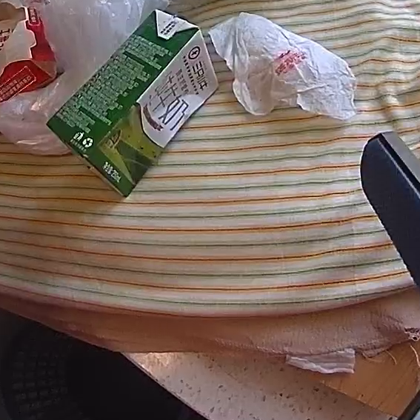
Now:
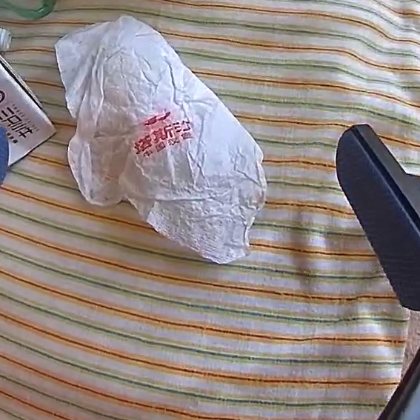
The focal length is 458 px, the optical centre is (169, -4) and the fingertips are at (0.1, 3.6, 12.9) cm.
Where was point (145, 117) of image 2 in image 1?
[277, 55]
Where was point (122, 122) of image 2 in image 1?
[264, 63]
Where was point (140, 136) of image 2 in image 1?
[277, 65]
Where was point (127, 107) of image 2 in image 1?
[264, 53]
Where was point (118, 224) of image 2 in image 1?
[276, 122]
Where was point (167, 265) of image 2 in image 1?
[313, 134]
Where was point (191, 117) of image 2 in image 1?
[302, 49]
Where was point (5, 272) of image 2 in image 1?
[210, 175]
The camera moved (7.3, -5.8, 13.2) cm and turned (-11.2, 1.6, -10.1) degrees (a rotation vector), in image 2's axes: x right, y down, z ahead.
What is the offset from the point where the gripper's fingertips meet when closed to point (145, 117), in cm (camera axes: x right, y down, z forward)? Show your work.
Same point in image 1: (277, 55)
Lens distortion: small
With the camera's turn undone = (277, 55) rotated by (11.2, -1.6, 10.1) degrees = (259, -18)
Parallax in y = -18 - 117 = -135 px
Pixels from centre = -18 - (-4) = -14 px
Depth = (focal length * move down - pixels from centre * move ahead) / parallax = (458 * (-5.8) - (-14) * 13.2) / (-135) = (-2656.4 - (-184.8)) / (-135) = -2471.6 / (-135) = 18.3 cm
Right of the camera = (x - centre x) * depth / focal length = (145 - 169) * 18.3 / 458 = -1.0 cm
Down from the camera = (y - centre y) * depth / focal length = (117 - (-4)) * 18.3 / 458 = 4.8 cm
From the fingertips = (right, down, depth) - fingertips = (-1.0, 4.8, 18.3) - (0.1, 3.6, 12.9) = (-1.1, 1.2, 5.4) cm
Is that point where the fingertips would close? no
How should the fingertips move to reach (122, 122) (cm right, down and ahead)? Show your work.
Same point in image 1: (264, 63)
Lens distortion: small
With the camera's turn undone = (264, 63) rotated by (11.2, -1.6, 10.1) degrees = (245, -12)
Parallax in y = -12 - 122 = -134 px
Pixels from centre = -12 - (-4) = -8 px
Depth = (focal length * move down - pixels from centre * move ahead) / parallax = (458 * (-5.8) - (-8) * 13.2) / (-134) = (-2656.4 - (-105.6)) / (-134) = -2550.8 / (-134) = 19.0 cm
Right of the camera ~ -2.0 cm
Down from the camera ~ 5.4 cm
From the fingertips = (right, down, depth) - fingertips = (-2.0, 5.4, 19.0) - (0.1, 3.6, 12.9) = (-2.1, 1.8, 6.1) cm
Is that point where the fingertips would close? no
